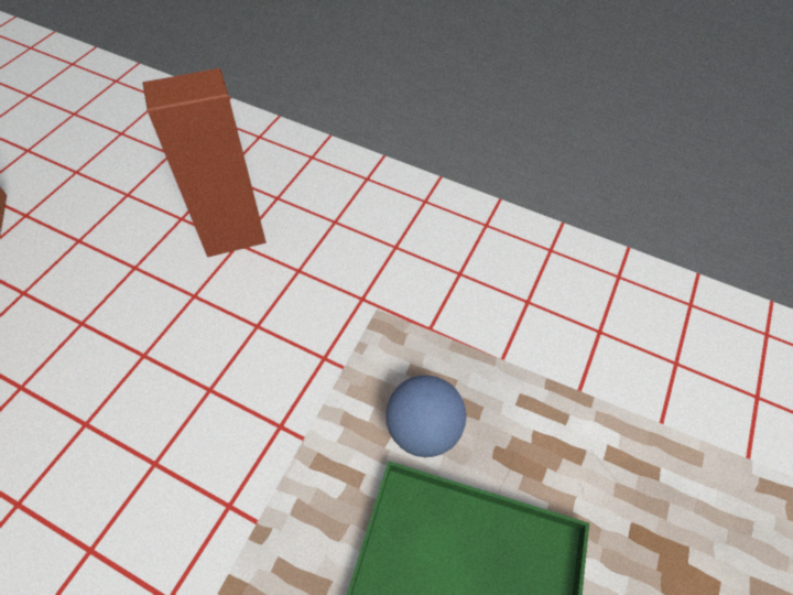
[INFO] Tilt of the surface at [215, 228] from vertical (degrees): 0 degrees
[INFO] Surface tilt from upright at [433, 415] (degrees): 68 degrees
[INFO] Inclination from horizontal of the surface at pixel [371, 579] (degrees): 0 degrees
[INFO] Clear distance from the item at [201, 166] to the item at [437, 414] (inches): 5 inches
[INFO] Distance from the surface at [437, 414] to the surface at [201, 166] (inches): 7 inches
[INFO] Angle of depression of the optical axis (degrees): 57 degrees
